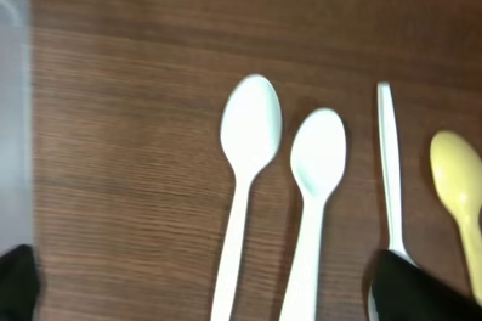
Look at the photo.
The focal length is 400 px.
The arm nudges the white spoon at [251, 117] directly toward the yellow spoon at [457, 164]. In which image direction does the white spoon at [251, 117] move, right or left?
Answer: right
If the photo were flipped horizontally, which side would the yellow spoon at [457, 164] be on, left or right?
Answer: left
